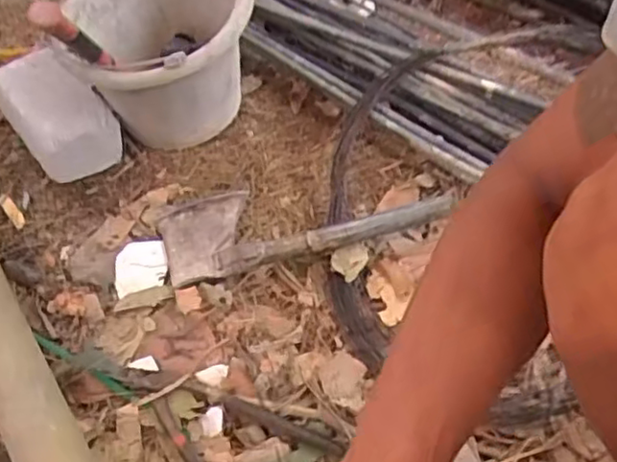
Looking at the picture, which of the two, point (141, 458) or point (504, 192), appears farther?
point (141, 458)

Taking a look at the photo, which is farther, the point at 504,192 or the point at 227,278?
the point at 227,278

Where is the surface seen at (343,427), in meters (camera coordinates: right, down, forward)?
(0.031, 0.183, 0.633)

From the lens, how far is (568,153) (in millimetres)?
383

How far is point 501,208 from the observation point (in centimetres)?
40.0

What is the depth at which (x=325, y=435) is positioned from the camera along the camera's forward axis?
0.638 metres

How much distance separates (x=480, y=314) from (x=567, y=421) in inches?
11.62

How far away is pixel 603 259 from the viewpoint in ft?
0.811

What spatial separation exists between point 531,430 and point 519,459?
2.8 centimetres

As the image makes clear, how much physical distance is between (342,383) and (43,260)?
0.378m

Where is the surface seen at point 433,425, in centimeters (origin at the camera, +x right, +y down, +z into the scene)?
(6.6, 10.6, 37.5)

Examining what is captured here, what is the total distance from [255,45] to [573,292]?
75.8 cm

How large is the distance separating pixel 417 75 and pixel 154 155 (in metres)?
0.342

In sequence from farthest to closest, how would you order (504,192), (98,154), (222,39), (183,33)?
(183,33), (98,154), (222,39), (504,192)

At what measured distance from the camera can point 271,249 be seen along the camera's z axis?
2.451 feet

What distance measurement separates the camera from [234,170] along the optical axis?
0.842m

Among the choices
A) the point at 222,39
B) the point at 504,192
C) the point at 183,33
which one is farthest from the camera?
the point at 183,33

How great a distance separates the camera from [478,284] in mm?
395

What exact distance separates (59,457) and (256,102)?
1.829 ft

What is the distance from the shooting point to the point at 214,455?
626 mm

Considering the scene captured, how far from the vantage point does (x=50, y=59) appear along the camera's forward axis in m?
0.915

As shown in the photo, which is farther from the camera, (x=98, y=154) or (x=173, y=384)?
(x=98, y=154)

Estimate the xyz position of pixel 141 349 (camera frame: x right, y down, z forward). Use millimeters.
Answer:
(-177, 125, 693)
